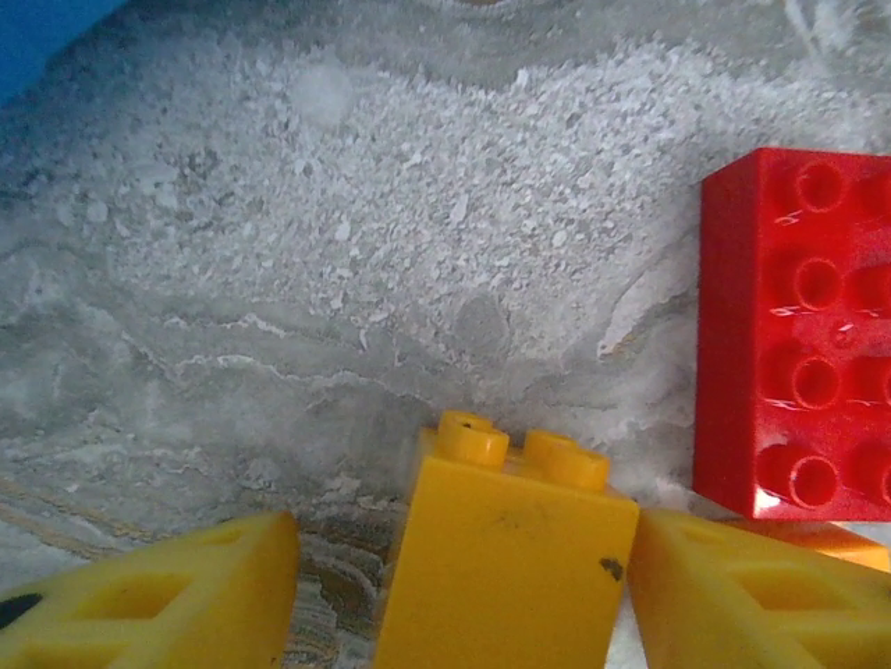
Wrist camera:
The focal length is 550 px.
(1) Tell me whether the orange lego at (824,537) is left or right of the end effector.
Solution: Right, judging by the image.
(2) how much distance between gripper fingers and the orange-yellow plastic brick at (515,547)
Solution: The gap is 21mm.
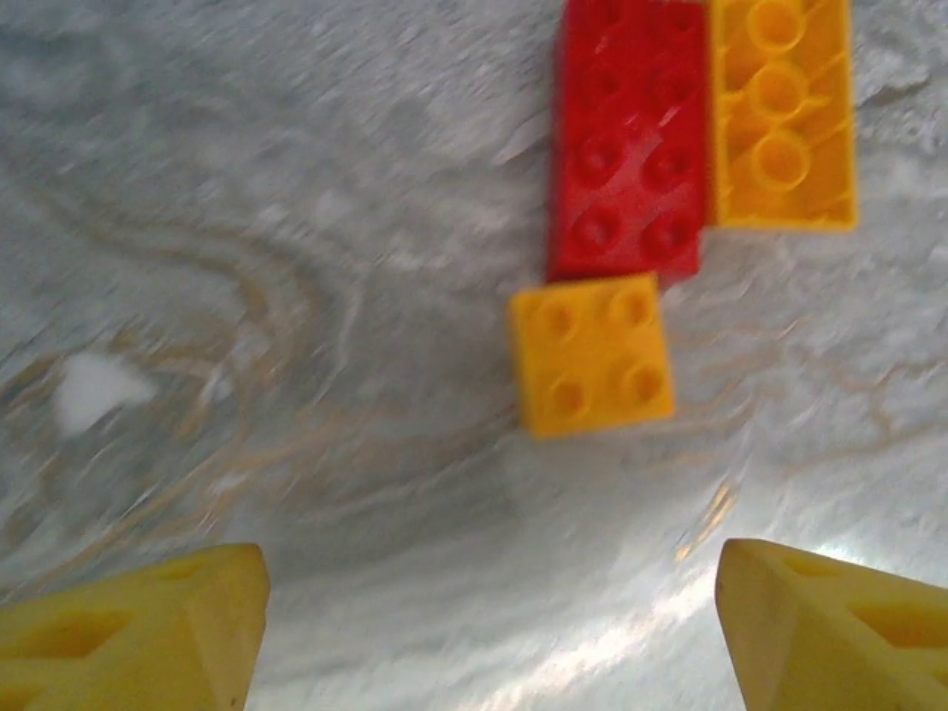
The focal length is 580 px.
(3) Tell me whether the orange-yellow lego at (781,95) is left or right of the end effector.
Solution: Right, judging by the image.
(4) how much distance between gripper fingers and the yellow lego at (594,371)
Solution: The gap is 50mm.
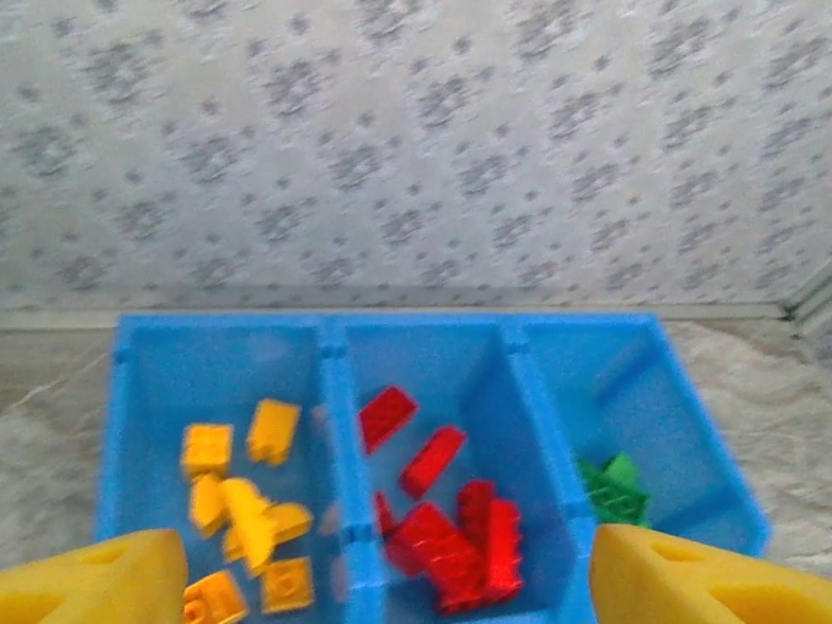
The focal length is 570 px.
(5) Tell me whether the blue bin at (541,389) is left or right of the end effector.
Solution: Right, judging by the image.
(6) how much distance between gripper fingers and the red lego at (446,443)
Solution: The gap is 401mm.
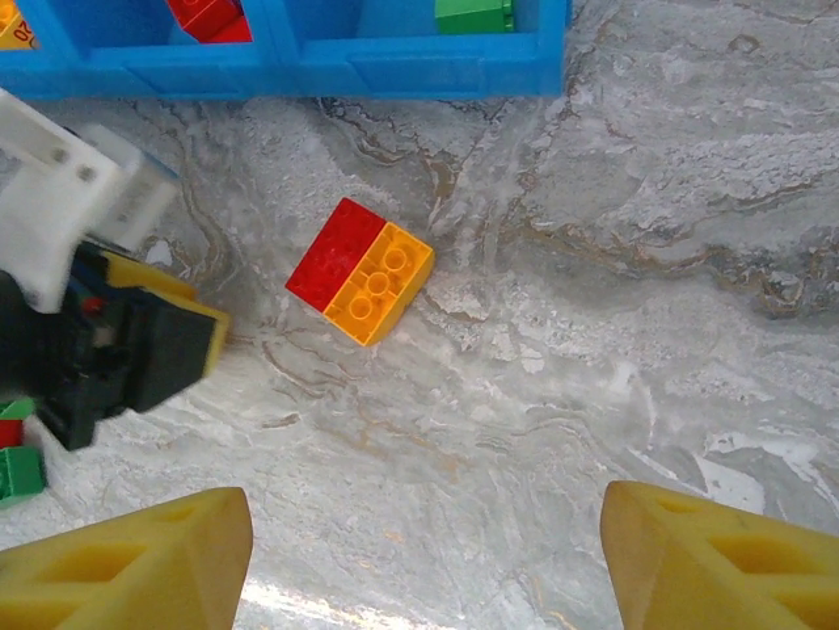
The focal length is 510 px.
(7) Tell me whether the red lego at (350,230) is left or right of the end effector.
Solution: Left, judging by the image.
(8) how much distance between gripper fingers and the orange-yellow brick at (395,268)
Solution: The gap is 199mm.
